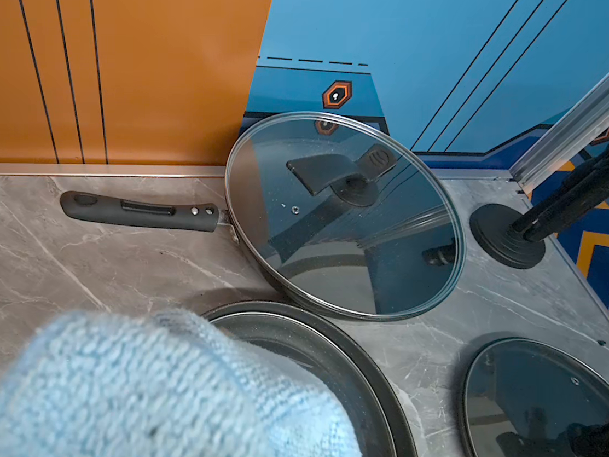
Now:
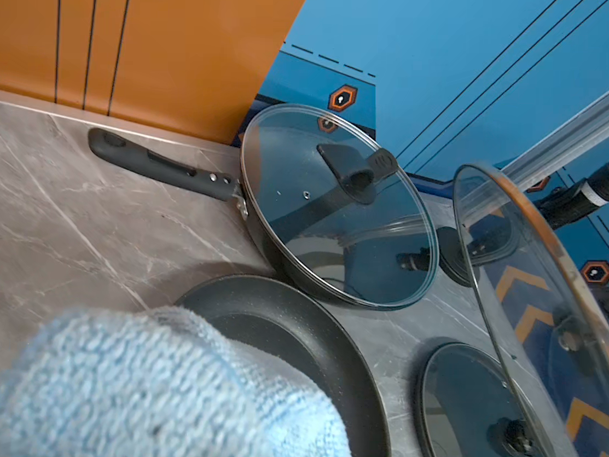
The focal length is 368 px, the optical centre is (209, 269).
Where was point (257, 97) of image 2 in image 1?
[245, 114]
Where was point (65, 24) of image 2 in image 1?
[48, 94]
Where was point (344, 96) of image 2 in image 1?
[338, 91]
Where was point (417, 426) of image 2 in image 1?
[462, 441]
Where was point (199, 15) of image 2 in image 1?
[166, 54]
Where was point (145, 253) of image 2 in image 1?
[145, 293]
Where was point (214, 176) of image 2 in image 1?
[196, 209]
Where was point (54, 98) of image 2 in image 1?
[56, 159]
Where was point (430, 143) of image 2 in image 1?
[454, 117]
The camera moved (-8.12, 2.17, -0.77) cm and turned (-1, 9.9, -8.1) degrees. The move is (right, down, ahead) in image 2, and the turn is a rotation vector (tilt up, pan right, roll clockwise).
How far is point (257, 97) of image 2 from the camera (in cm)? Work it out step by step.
In image 1: (245, 114)
Lens distortion: small, but non-square pixels can throw off triangulation
Estimated depth ≈ 55.3 cm
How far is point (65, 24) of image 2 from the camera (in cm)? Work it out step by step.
In image 1: (48, 94)
Lens distortion: small, but non-square pixels can throw off triangulation
Estimated depth ≈ 43.8 cm
